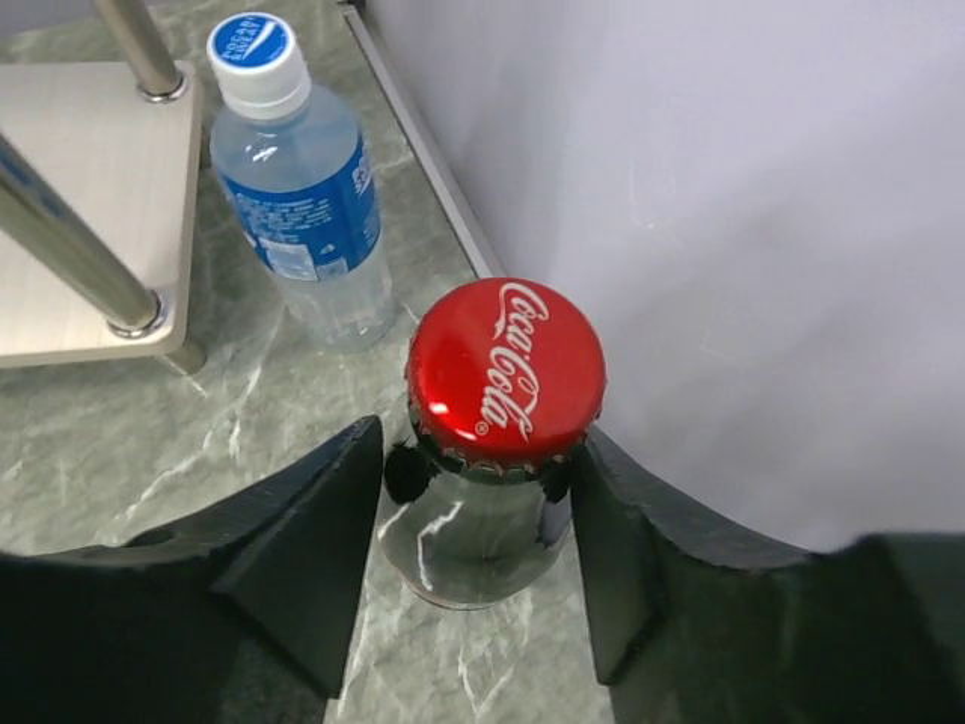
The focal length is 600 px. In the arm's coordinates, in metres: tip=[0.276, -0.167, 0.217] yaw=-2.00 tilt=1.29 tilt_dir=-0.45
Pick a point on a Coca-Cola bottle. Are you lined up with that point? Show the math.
Coca-Cola bottle: at (504, 370)
Where the gripper would land if lowered vertically: (472, 432)
Offset right in the picture ≈ 0.004 m
Offset up in the picture ≈ -0.004 m
Picture right, in the arm's axes = (cos(yaw), sin(yaw)) = (cos(-2.00), sin(-2.00)) = (-0.416, -0.909)
Picture up, in the arm's axes = (-sin(yaw), cos(yaw)) = (0.909, -0.416)
Move = offset right × picture right + offset up × picture up = 0.004 × (-0.416, -0.909) + (-0.004) × (0.909, -0.416) = (-0.005, -0.002) m
New position = tip + move = (0.276, -0.167) + (-0.005, -0.002) = (0.271, -0.169) m
Distance to move = √((-0.005)² + (-0.002)²) = 0.005 m
Lined up (within 0.02 m)? 0.005 < 0.02, so yes
